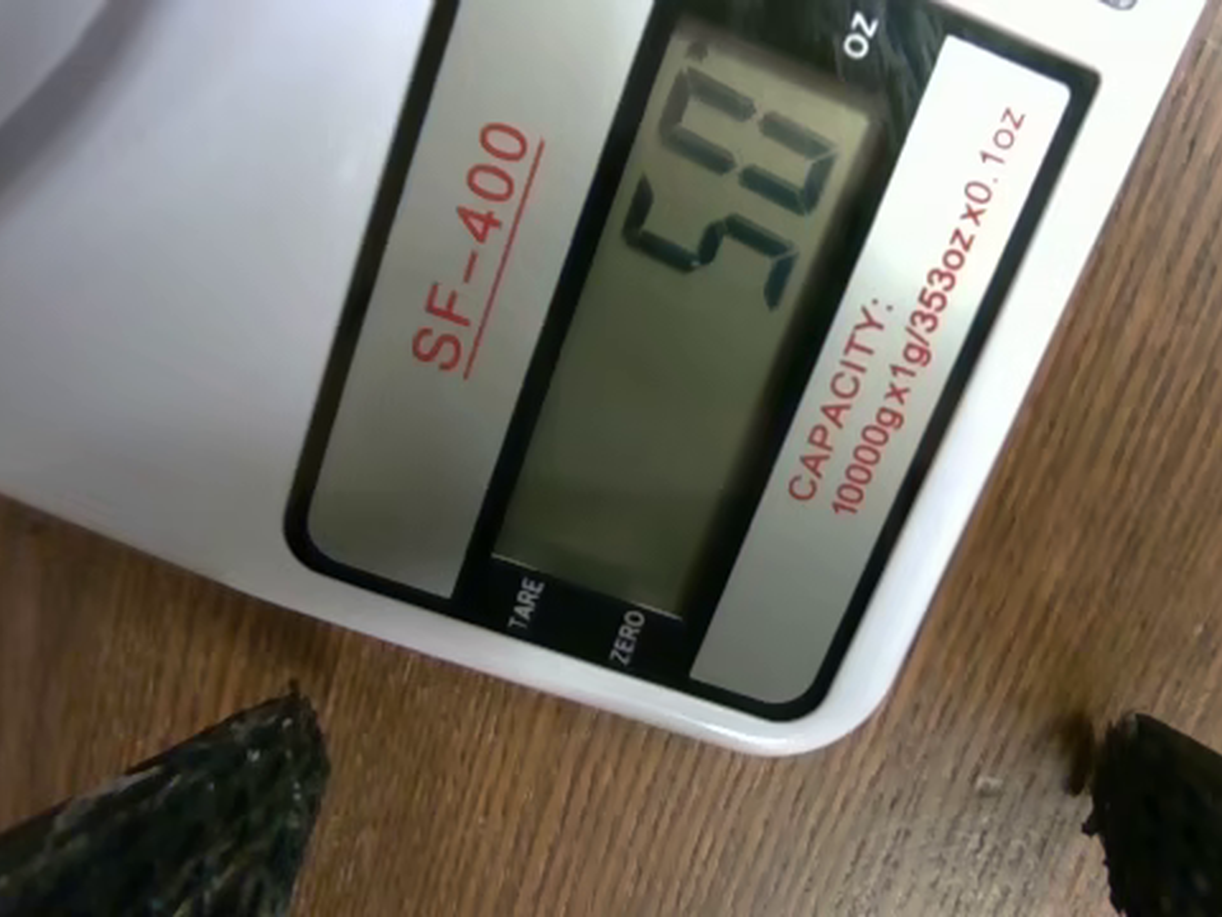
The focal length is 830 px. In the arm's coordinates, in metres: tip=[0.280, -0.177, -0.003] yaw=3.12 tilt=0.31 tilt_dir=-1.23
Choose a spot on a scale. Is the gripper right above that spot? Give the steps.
Scale: at (528, 357)
Going straight down, the gripper lands at: (723, 723)
Offset right in the image ~ -0.016 m
Offset up in the image ~ 0.046 m
Image right, in the arm's axes = (cos(yaw), sin(yaw)) = (cos(3.12), sin(3.12)) = (-1.000, 0.022)
Image up, in the arm's axes = (-sin(yaw), cos(yaw)) = (-0.022, -1.000)
Move = offset right * image right + offset up * image up = -0.016 * (-1.000, 0.022) + 0.046 * (-0.022, -1.000) = (0.015, -0.046) m
New position = tip + move = (0.280, -0.177) + (0.015, -0.046) = (0.295, -0.223) m
Length of the move = sqrt(0.015**2 + (-0.046)**2) = 0.048 m
Lined up (within 0.02 m)? 0.048 >= 0.02, so no
